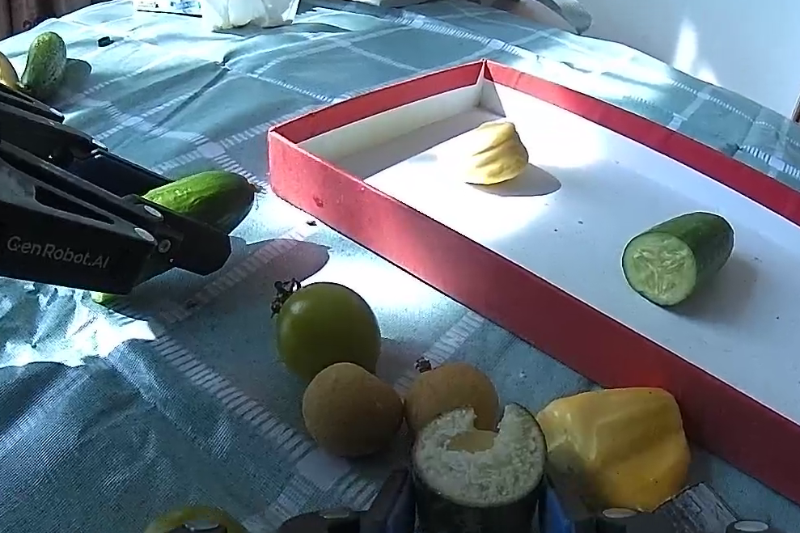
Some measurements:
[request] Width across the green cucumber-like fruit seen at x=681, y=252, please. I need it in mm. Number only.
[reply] 32
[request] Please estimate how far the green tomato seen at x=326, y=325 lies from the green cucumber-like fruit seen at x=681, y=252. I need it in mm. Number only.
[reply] 149
